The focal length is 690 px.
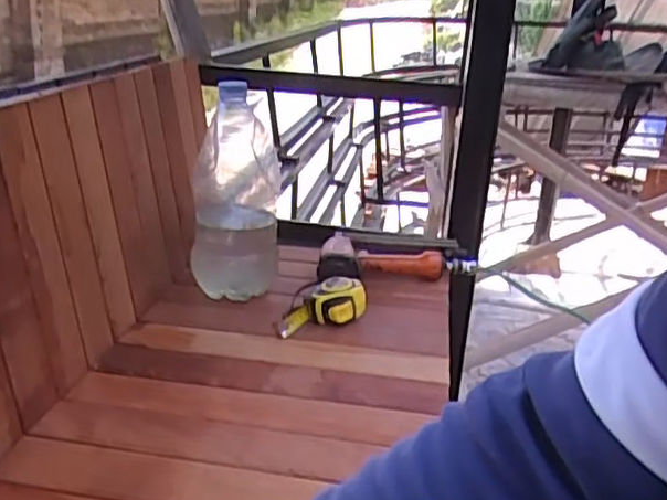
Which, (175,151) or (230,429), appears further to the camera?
(175,151)

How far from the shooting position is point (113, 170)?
2.973 ft

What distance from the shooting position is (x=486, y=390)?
0.365 metres

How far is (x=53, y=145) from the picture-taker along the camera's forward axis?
0.765m

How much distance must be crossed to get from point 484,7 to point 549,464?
108.0cm

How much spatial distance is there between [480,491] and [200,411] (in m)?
0.467

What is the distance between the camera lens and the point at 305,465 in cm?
66.7

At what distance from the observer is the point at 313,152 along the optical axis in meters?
2.502

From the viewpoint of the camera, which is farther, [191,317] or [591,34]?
[591,34]

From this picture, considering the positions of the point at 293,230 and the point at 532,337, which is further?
the point at 532,337

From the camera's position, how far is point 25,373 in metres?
0.702

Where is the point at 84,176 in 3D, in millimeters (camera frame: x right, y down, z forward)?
(-305, -90, 835)

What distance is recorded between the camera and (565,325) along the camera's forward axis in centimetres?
240.6

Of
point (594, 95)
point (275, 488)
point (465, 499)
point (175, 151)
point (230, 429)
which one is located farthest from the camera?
point (594, 95)

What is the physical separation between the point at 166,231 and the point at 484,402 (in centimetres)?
78.3

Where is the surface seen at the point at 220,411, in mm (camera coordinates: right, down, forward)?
(-122, 174, 747)

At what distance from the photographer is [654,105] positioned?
2301mm

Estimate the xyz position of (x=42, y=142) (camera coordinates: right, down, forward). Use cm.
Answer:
(-31.8, -11.7, 74.4)

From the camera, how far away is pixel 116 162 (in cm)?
92.0

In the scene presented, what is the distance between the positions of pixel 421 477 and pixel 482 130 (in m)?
1.024

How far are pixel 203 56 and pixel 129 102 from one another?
0.382 m

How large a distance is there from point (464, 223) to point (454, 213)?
30 mm

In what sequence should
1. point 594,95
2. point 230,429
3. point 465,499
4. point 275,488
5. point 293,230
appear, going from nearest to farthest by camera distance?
point 465,499 < point 275,488 < point 230,429 < point 293,230 < point 594,95
